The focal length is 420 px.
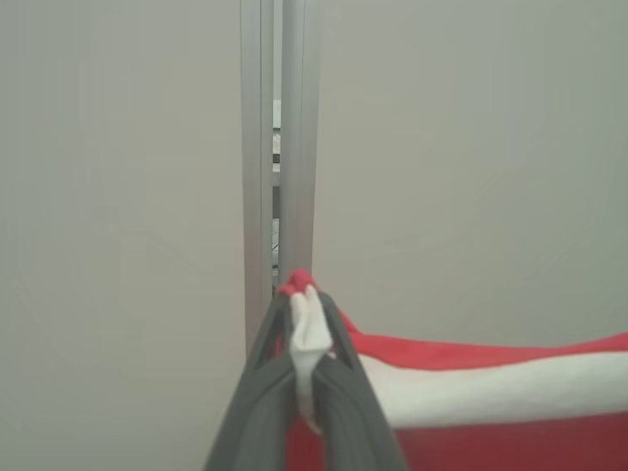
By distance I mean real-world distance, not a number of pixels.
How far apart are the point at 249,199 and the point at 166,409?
23.7cm

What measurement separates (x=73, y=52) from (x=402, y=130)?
1.001 feet

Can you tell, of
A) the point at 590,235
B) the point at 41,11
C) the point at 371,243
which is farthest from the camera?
the point at 590,235

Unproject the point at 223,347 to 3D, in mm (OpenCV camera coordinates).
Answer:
(-96, 120, 437)

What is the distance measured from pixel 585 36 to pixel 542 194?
177 mm

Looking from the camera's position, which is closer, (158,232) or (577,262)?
(158,232)

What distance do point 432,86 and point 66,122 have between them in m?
0.34

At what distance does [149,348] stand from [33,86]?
0.25 m

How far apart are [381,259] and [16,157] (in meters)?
0.36

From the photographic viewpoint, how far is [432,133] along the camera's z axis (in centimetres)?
46.1

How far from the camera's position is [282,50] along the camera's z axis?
387 mm

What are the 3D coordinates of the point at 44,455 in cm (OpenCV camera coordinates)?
(-26.4, 21.5, 38.4)

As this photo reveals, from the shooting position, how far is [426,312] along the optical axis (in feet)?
1.67

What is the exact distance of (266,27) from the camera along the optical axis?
1.208ft

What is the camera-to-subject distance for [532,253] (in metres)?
0.53

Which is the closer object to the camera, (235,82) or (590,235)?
(235,82)

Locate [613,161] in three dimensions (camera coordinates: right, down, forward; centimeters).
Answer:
(37.5, -9.2, 52.9)

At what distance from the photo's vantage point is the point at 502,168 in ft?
1.62

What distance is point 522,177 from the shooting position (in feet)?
1.65

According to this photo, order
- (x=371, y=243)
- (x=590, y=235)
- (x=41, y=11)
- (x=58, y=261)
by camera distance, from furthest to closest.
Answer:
(x=590, y=235)
(x=371, y=243)
(x=58, y=261)
(x=41, y=11)

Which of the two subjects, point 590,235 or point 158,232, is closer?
point 158,232

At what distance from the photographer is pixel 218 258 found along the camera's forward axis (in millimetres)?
417

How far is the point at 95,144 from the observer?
35.5 centimetres
